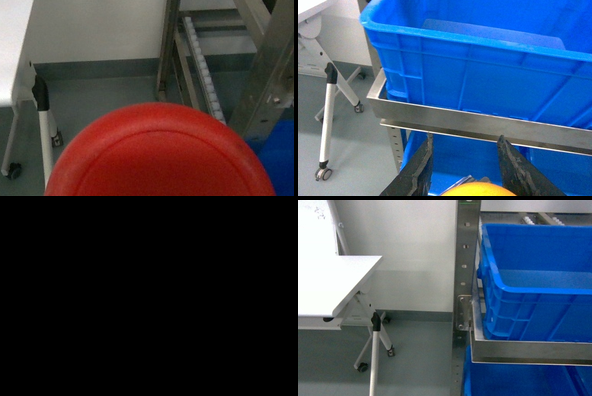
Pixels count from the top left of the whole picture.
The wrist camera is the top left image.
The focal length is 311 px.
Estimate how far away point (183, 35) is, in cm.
120.4
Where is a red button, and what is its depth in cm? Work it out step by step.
Pixel: (159, 187)
Endpoints: (49, 181), (270, 181)
Apparent size = 270 - 49 = 221 px
Real size: about 5.2 cm
Distance from the camera = focal length * real size / apparent size = 311 * 5.2 / 221 = 7.3 cm
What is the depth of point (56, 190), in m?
0.07
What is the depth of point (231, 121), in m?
0.59
